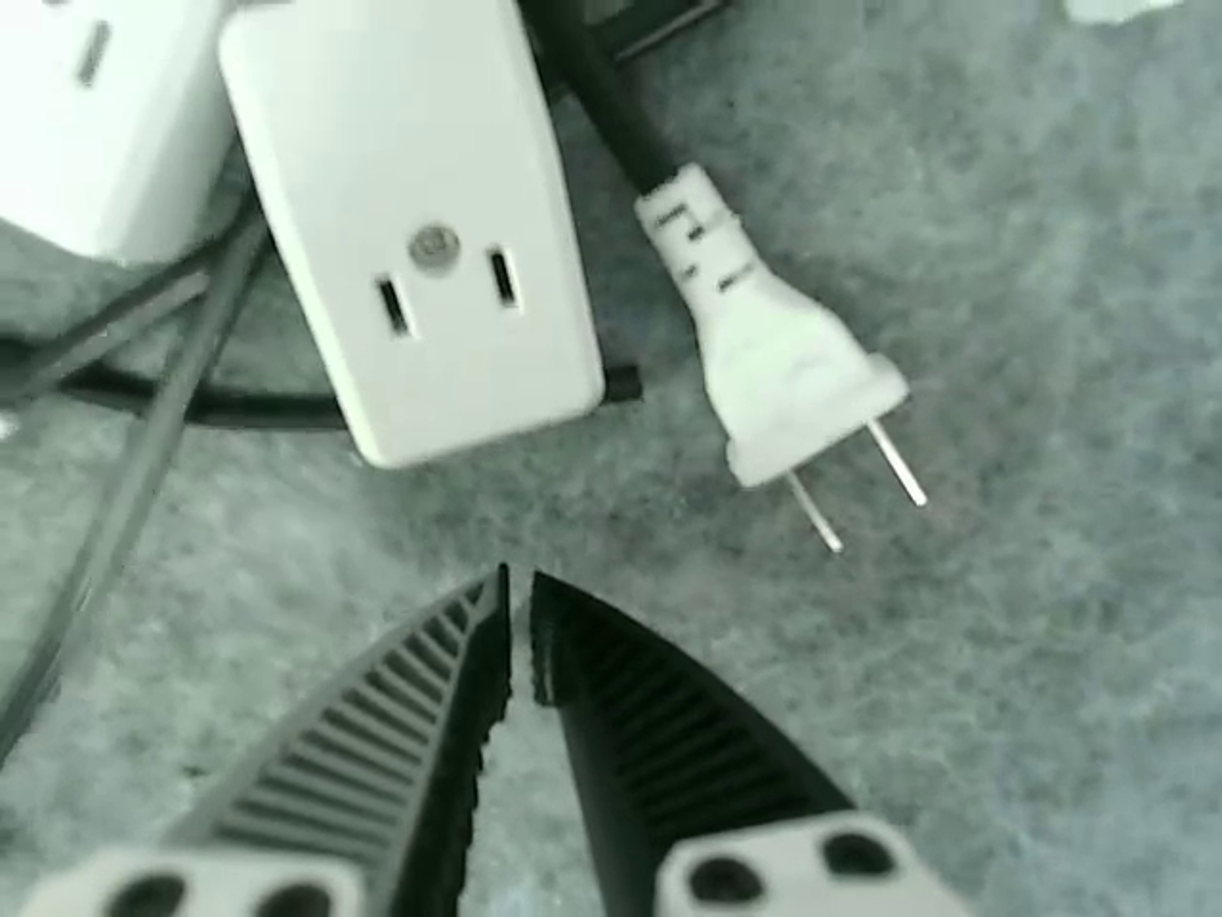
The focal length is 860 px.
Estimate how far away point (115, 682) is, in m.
0.135
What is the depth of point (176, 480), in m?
0.124
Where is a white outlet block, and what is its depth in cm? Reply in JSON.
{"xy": [430, 230], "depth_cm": 9.0}
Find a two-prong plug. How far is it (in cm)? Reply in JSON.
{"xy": [783, 373], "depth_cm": 10.7}
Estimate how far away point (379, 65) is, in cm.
8.1
